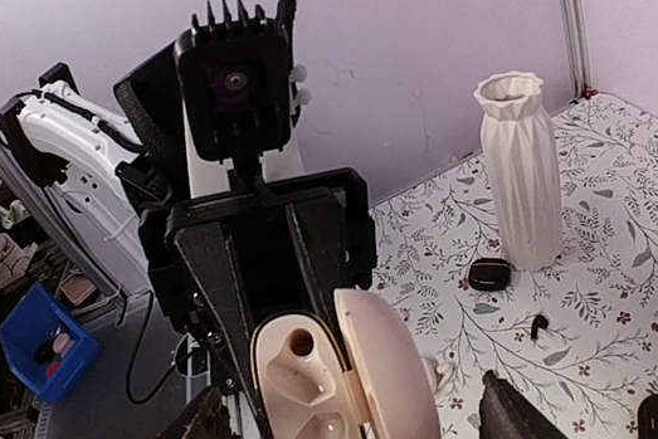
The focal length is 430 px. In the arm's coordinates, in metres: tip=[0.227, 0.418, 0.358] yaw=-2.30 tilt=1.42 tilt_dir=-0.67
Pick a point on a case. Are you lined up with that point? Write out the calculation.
Case: pixel (316, 422)
Where the gripper would land if lowered vertically: (356, 407)
Offset right in the image: about -0.011 m
Offset up in the image: about -0.002 m
Image right, in the arm's axes = (cos(yaw), sin(yaw)) = (cos(-2.30), sin(-2.30)) = (-0.666, -0.746)
Image up, in the arm's axes = (-sin(yaw), cos(yaw)) = (0.746, -0.666)
Move = offset right * image right + offset up * image up = -0.011 * (-0.666, -0.746) + (-0.002) * (0.746, -0.666) = (0.006, 0.010) m
Target = tip + move = (0.227, 0.418) + (0.006, 0.010) = (0.233, 0.428) m
Length of the move = sqrt(0.006^2 + 0.010^2) = 0.012 m
Lined up (within 0.02 m)? 0.012 < 0.02, so yes
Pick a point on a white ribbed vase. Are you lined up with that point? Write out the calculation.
White ribbed vase: pixel (520, 170)
Where the gripper would land if lowered vertically: (356, 407)
Offset right in the image: about 0.118 m
Offset up in the image: about 0.299 m
Image right, in the arm's axes = (cos(yaw), sin(yaw)) = (cos(-2.30), sin(-2.30)) = (-0.666, -0.746)
Image up, in the arm's axes = (-sin(yaw), cos(yaw)) = (0.746, -0.666)
Move = offset right * image right + offset up * image up = 0.118 * (-0.666, -0.746) + 0.299 * (0.746, -0.666) = (0.144, -0.287) m
Target = tip + move = (0.227, 0.418) + (0.144, -0.287) = (0.371, 0.131) m
Length of the move = sqrt(0.144^2 + (-0.287)^2) = 0.321 m
Lined up (within 0.02 m)? 0.321 >= 0.02, so no
